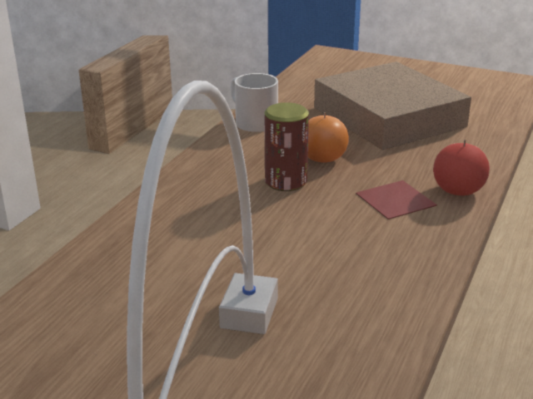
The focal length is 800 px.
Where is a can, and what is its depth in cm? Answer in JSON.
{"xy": [286, 145], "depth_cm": 117.0}
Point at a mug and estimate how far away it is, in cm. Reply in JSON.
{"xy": [253, 99], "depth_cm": 137.2}
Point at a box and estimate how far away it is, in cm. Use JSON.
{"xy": [391, 104], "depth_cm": 136.0}
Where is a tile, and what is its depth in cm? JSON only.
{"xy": [396, 199], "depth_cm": 118.4}
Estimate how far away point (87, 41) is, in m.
3.585
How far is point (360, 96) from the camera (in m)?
1.393
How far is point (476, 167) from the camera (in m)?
1.153
